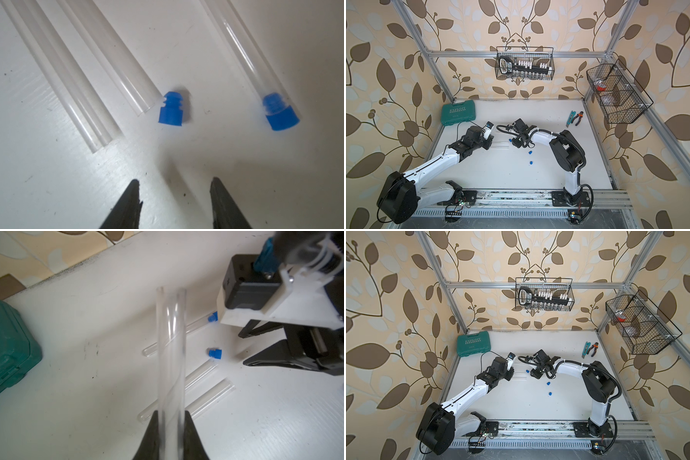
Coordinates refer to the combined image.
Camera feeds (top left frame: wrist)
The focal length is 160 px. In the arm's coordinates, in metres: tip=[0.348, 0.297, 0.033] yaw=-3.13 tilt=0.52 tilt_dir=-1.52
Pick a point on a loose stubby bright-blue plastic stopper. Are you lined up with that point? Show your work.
Loose stubby bright-blue plastic stopper: pixel (171, 111)
Spot straight below the gripper: (173, 172)
Gap right in the image ≈ -0.001 m
Gap up in the image ≈ 0.042 m
Image right, in the arm's axes = (cos(yaw), sin(yaw)) = (cos(-3.13), sin(-3.13)) = (-1.000, -0.012)
Image up, in the arm's axes = (-sin(yaw), cos(yaw)) = (0.012, -1.000)
Move = gap right × image right + gap up × image up = -0.001 × (-1.000, -0.012) + 0.042 × (0.012, -1.000) = (0.002, -0.042) m
New position = tip + move = (0.348, 0.297) + (0.002, -0.042) = (0.350, 0.255) m
Length of the move = √(0.002² + (-0.042)²) = 0.042 m
Lined up (within 0.02 m)? 0.042 ≥ 0.02, so no
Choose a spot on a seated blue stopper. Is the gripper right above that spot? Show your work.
Seated blue stopper: pixel (282, 117)
Spot straight below the gripper: (173, 172)
Gap right in the image ≈ 0.072 m
Gap up in the image ≈ 0.039 m
Image right, in the arm's axes = (cos(yaw), sin(yaw)) = (cos(-3.13), sin(-3.13)) = (-1.000, -0.012)
Image up, in the arm's axes = (-sin(yaw), cos(yaw)) = (0.012, -1.000)
Move = gap right × image right + gap up × image up = 0.072 × (-1.000, -0.012) + 0.039 × (0.012, -1.000) = (-0.072, -0.040) m
New position = tip + move = (0.348, 0.297) + (-0.072, -0.040) = (0.276, 0.257) m
Length of the move = √((-0.072)² + (-0.040)²) = 0.082 m
Lined up (within 0.02 m)? 0.082 ≥ 0.02, so no
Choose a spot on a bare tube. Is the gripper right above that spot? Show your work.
Bare tube: pixel (95, 28)
Spot straight below the gripper: (173, 172)
Gap right in the image ≈ -0.059 m
Gap up in the image ≈ 0.099 m
Image right, in the arm's axes = (cos(yaw), sin(yaw)) = (cos(-3.13), sin(-3.13)) = (-1.000, -0.012)
Image up, in the arm's axes = (-sin(yaw), cos(yaw)) = (0.012, -1.000)
Move = gap right × image right + gap up × image up = -0.059 × (-1.000, -0.012) + 0.099 × (0.012, -1.000) = (0.060, -0.098) m
New position = tip + move = (0.348, 0.297) + (0.060, -0.098) = (0.408, 0.199) m
Length of the move = √(0.060² + (-0.098)²) = 0.115 m
Lined up (within 0.02 m)? 0.115 ≥ 0.02, so no
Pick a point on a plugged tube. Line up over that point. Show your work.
Plugged tube: pixel (237, 28)
Spot straight below the gripper: (173, 172)
Gap right in the image ≈ 0.046 m
Gap up in the image ≈ 0.098 m
Image right, in the arm's axes = (cos(yaw), sin(yaw)) = (cos(-3.13), sin(-3.13)) = (-1.000, -0.012)
Image up, in the arm's axes = (-sin(yaw), cos(yaw)) = (0.012, -1.000)
Move = gap right × image right + gap up × image up = 0.046 × (-1.000, -0.012) + 0.098 × (0.012, -1.000) = (-0.045, -0.099) m
New position = tip + move = (0.348, 0.297) + (-0.045, -0.099) = (0.303, 0.198) m
Length of the move = √((-0.045)² + (-0.099)²) = 0.109 m
Lined up before the move (within 0.02 m)? 0.109 ≥ 0.02, so no
